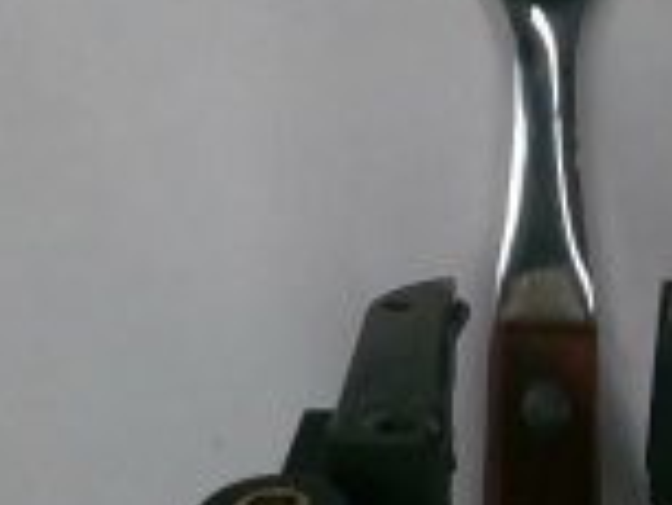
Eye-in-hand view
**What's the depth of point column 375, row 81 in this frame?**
0.128 m

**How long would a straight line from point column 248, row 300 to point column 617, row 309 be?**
0.047 m

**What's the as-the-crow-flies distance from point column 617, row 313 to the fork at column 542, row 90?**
0.032 m

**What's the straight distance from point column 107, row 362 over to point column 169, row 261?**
0.015 m

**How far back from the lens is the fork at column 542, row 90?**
0.122 m

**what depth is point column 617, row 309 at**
0.115 m

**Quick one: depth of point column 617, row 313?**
0.110 m

